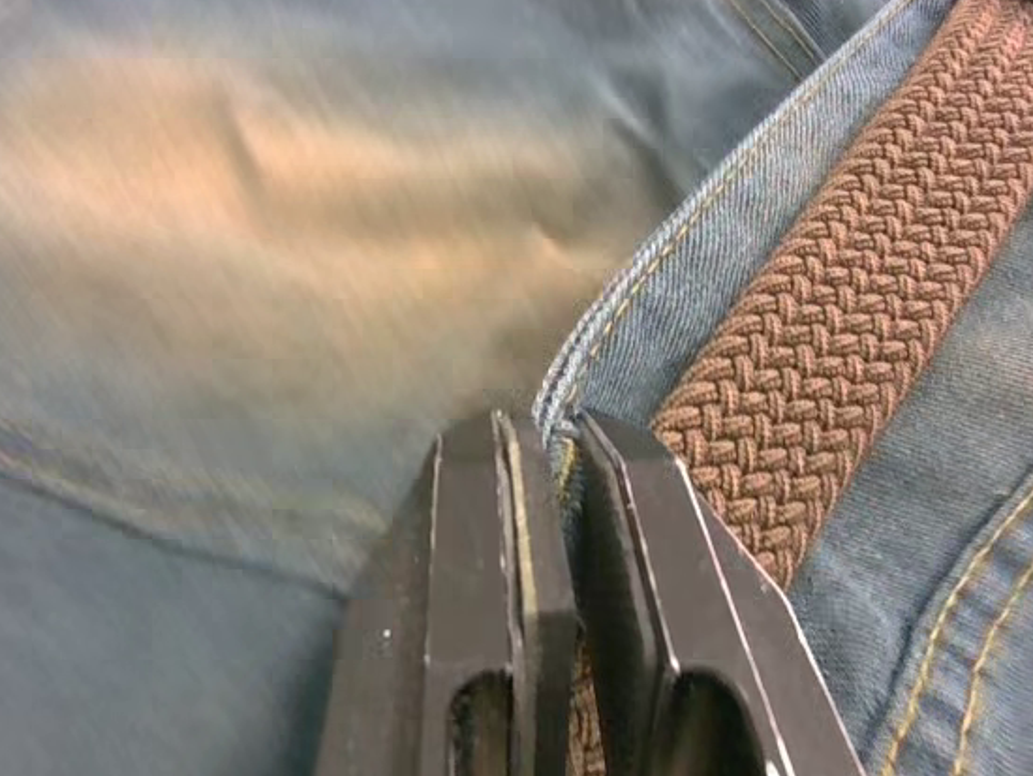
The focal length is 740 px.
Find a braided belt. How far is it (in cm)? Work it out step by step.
Position in the image: (851, 335)
Opposite edges: (800, 217), (954, 315)
Size in the image = √((954 - 800)² + (315 - 217)²) = 183 px
True size ≈ 2.7 cm
Depth = focal length · true size / size in the image = 740 · 2.7 / 183 = 10.9 cm
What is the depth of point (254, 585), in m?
0.089
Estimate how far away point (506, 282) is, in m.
0.119
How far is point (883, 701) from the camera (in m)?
0.093
